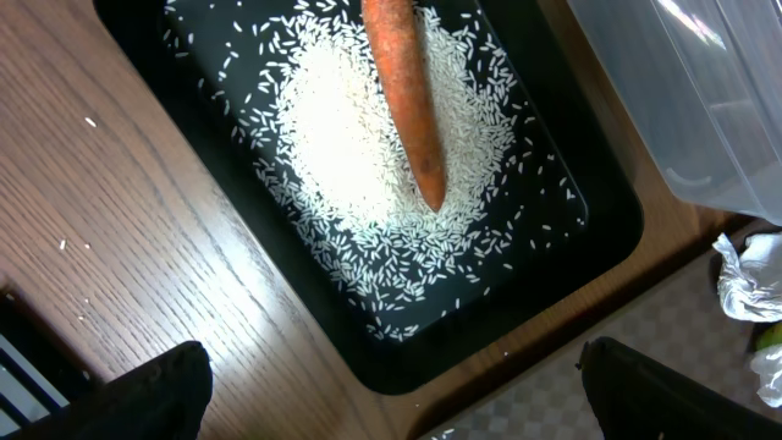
1. Moving forward 0.17 meters along where it's aimed, does the hand stay short of the black tray at (392, 366)?
No
2. Moving forward 0.2 meters along where it's aimed, does the hand stay short of the carrot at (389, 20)?
No
3. how much do we shift the wrist sideways to center the fingers on the carrot
Measure in metres. Use a full sentence.
I need to move sideways to line up with the carrot, and the move is 0.002 meters to the left.
4. Vertical misalignment, gripper frame, to the black tray at (392, 366): how much and which way, in metres? Use a full sentence.
The up/down move of the end effector in its own frame that lines it up with the black tray at (392, 366) is 0.121 meters down.
5. Tell me whether the hand should shift up or down, as the wrist camera sees it, to point at the carrot. Use a full sentence.
Aiming the end effector at the carrot requires, in the camera image, a move up.
